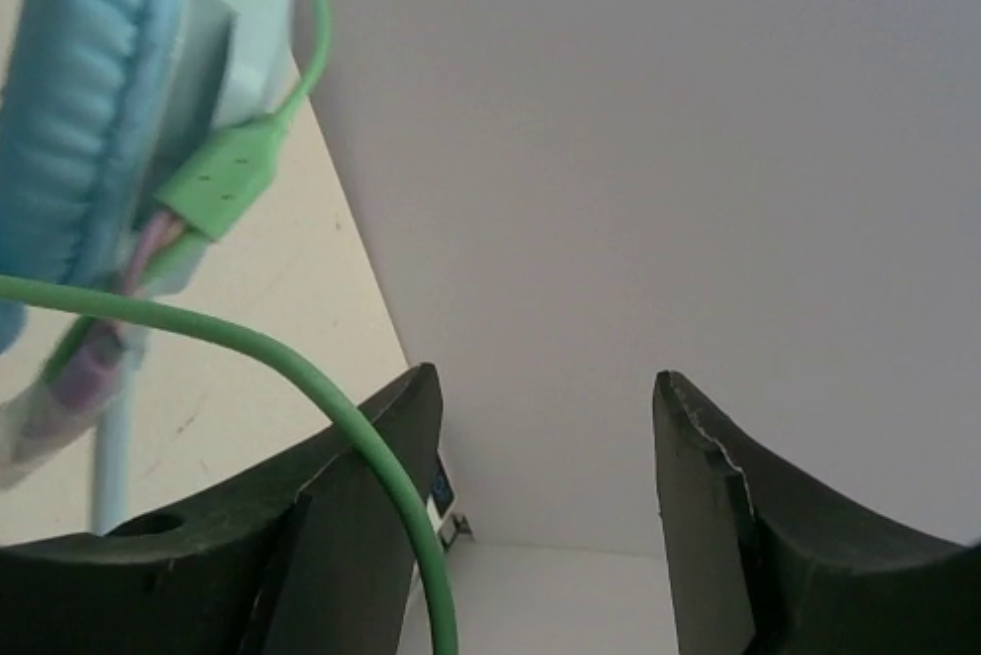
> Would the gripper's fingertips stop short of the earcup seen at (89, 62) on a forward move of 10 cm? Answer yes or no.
no
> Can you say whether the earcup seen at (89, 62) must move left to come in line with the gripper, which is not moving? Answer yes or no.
no
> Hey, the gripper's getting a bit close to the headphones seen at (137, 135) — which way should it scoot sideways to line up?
left
